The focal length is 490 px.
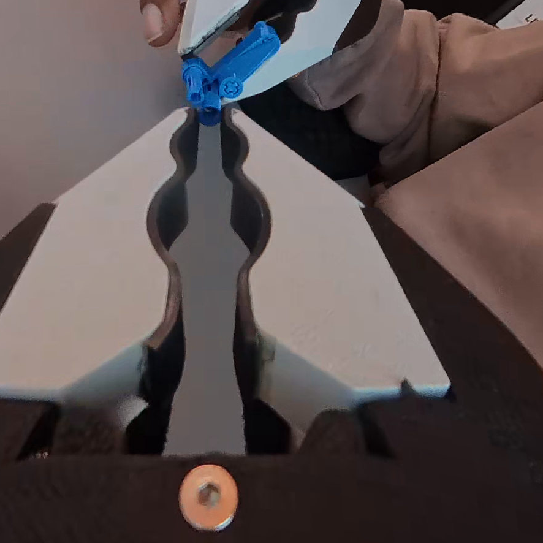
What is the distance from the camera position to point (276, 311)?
3.10 inches

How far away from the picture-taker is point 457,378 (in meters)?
0.074

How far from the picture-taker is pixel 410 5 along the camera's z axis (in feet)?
4.085

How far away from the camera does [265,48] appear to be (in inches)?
5.82

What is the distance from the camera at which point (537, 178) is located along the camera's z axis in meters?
0.331

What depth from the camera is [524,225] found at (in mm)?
316

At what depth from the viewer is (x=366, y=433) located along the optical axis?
6.9 cm

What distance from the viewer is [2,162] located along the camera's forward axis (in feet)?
0.562

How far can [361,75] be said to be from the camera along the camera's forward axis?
0.363 metres
